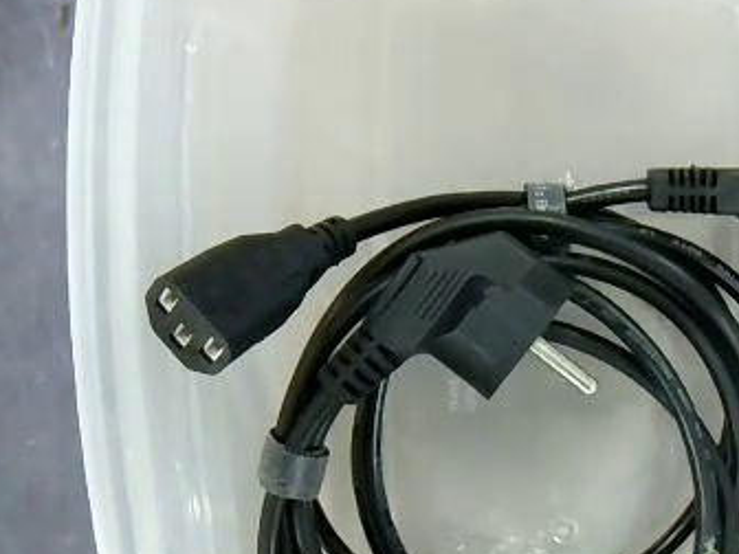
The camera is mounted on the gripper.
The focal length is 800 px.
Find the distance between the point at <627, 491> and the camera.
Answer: approx. 9.6 inches
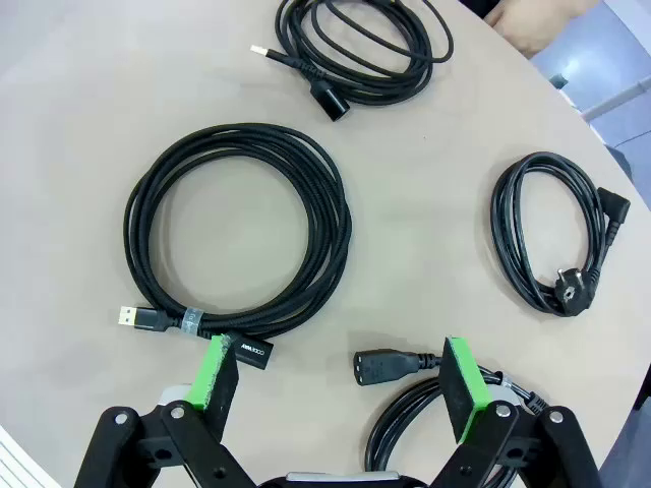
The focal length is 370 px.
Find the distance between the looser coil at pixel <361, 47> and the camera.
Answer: approx. 11.2 inches
